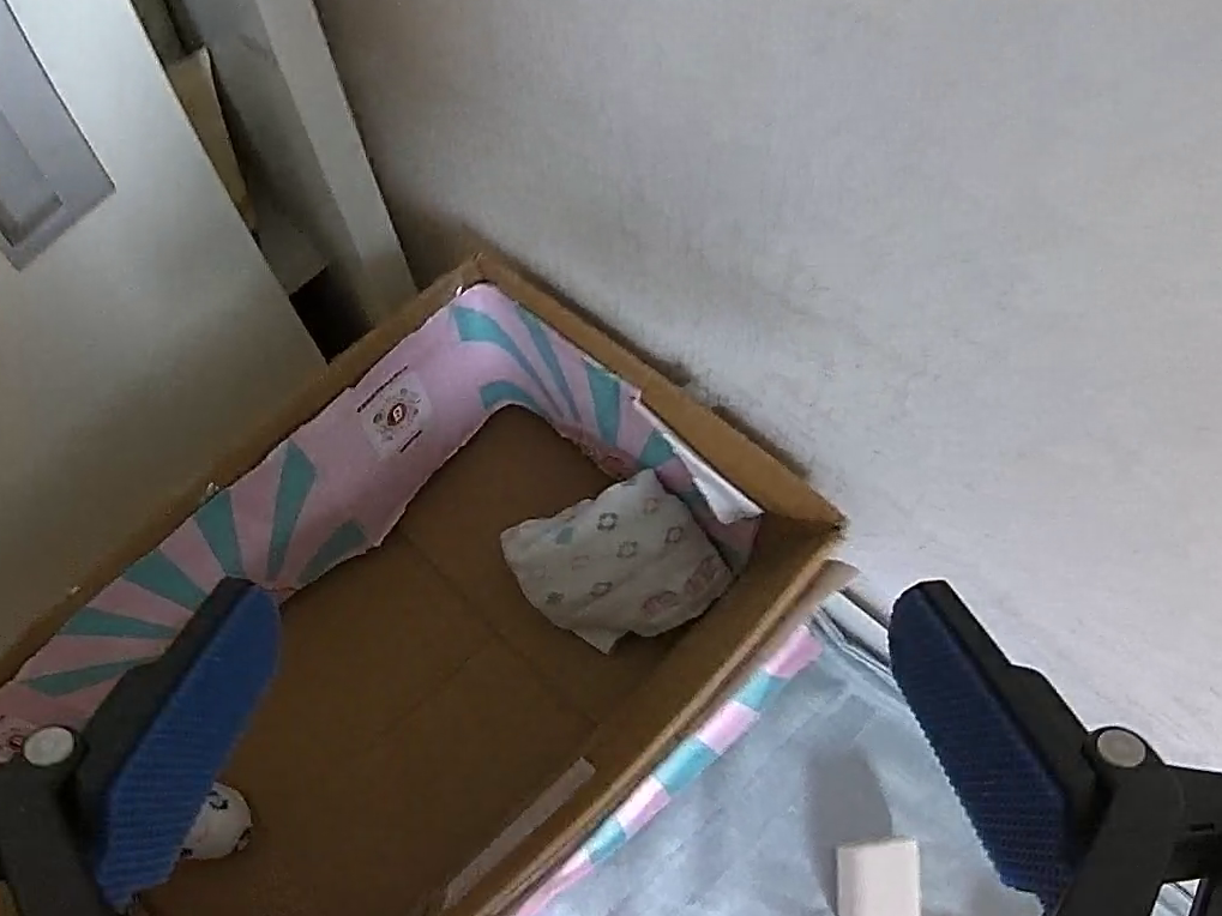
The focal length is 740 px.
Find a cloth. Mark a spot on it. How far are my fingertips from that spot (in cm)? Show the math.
Where the fingertips would meet: pixel (576, 581), depth ≈ 12.9 cm
Cloth: pixel (613, 566), depth ≈ 27.7 cm
Ahead = object depth - fingertip depth = 27.7 - 12.9 = 14.8 cm
Right of the fingertips ≈ 1.5 cm
Down from the fingertips ≈ 3.6 cm
Total distance = √(ahead² + right² + down²) = √(14.8² + 1.5² + 3.6²) = 15.3 cm
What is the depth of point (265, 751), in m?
0.267
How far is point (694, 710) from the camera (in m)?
0.203
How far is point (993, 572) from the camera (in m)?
0.197
